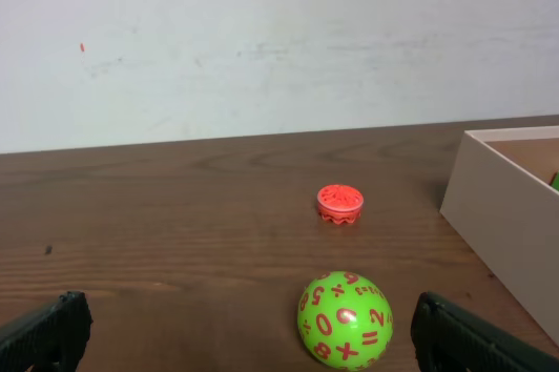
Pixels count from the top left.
Q1. If a radar at the camera scanned the scene, which of the orange disc or the green ball would give the longer echo delay?
A1. The orange disc

Q2. If a depth map placed the orange disc at the distance where the green ball really is, would the mapped distance for the orange disc be too low or too high?
A2. Too low

